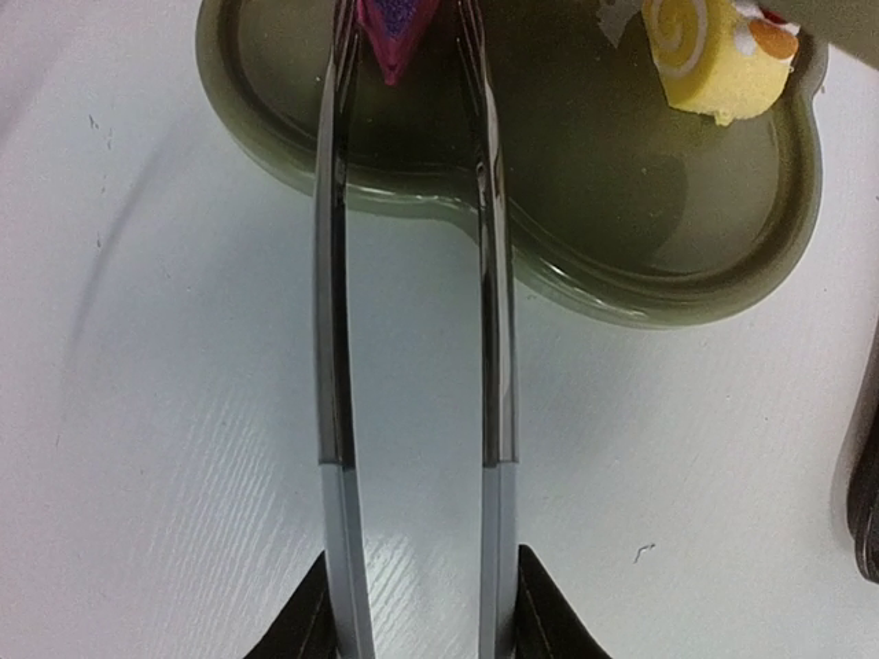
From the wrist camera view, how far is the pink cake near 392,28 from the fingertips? about 13.9 cm
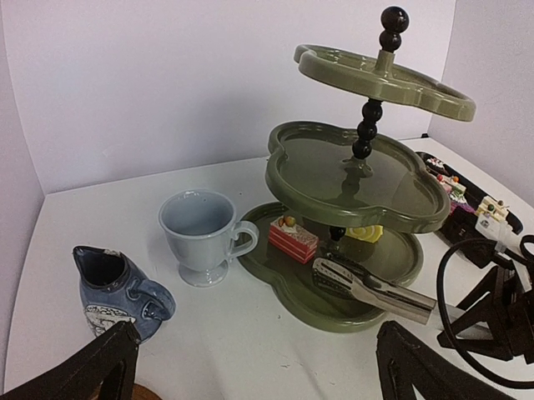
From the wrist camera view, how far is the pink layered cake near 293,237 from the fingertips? about 27.7 cm
